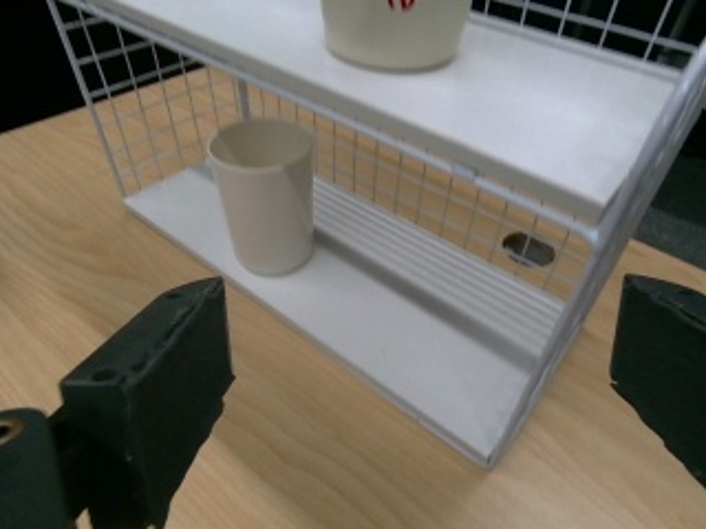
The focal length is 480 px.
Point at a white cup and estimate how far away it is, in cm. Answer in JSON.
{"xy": [261, 148], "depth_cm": 36.5}
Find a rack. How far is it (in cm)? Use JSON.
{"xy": [495, 157], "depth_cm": 17.7}
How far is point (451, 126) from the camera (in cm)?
19.0
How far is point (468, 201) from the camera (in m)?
0.482
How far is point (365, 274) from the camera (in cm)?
38.5
